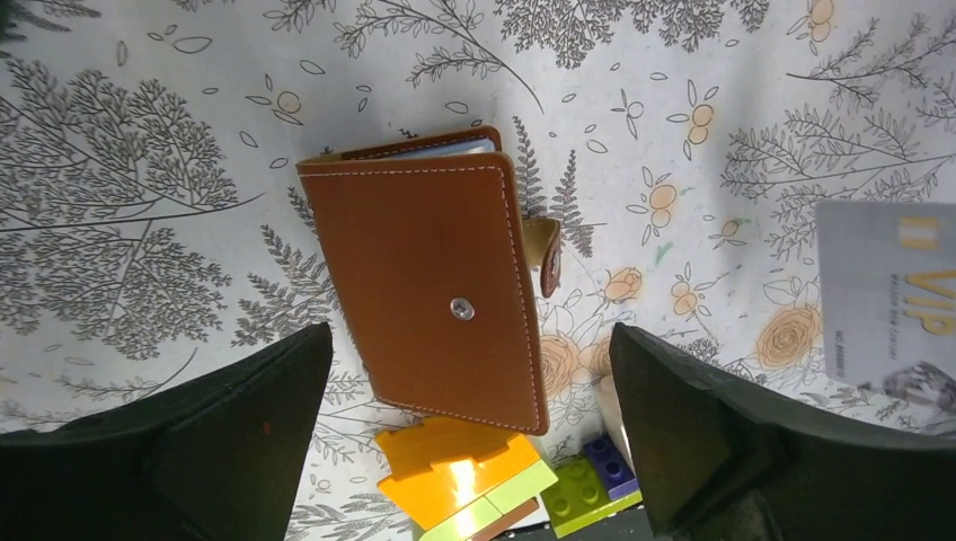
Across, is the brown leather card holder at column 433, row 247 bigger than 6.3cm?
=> yes
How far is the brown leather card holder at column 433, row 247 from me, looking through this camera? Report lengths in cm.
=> 14.9
